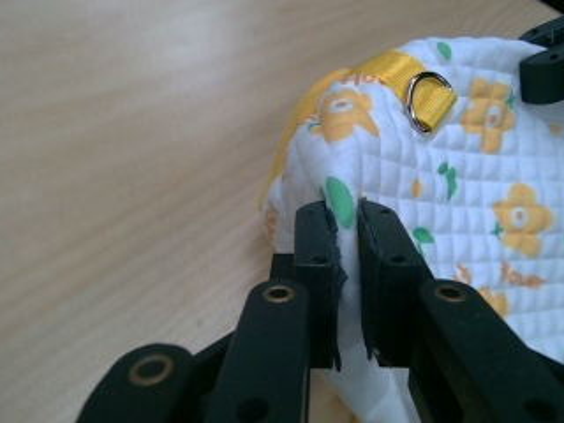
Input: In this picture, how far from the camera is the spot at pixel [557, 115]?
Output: Around 16.8 cm
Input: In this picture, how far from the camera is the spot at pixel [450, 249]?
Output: Around 13.8 cm
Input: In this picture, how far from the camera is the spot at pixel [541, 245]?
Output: Around 15.9 cm
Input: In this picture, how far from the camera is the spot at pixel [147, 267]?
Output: Around 18.1 cm
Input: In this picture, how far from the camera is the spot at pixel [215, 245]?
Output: Around 19.1 cm
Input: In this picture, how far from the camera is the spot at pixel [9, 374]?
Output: Around 15.1 cm
